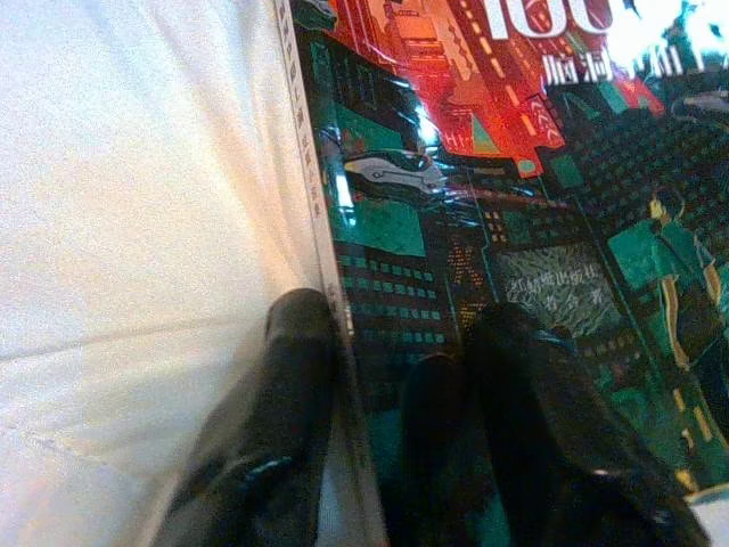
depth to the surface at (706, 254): 12.0 cm
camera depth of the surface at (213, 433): 6.3 cm
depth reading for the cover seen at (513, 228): 11.0 cm
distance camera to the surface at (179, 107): 11.3 cm
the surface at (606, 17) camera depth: 13.3 cm
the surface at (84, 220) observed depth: 9.8 cm
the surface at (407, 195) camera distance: 10.3 cm
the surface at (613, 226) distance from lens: 11.7 cm
